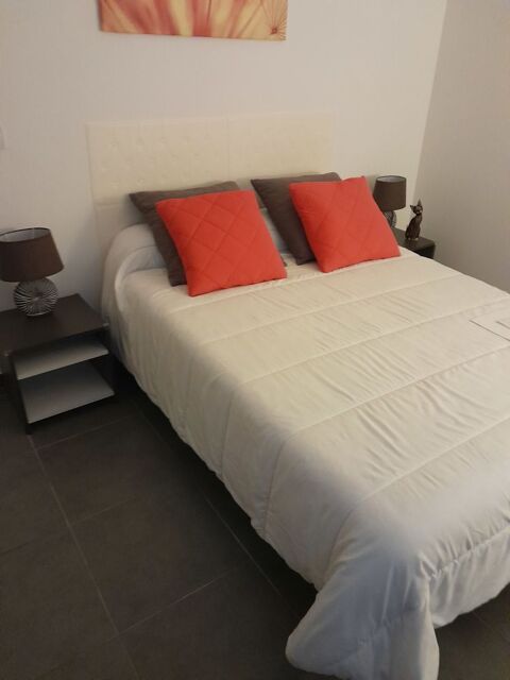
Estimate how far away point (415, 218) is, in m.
3.30
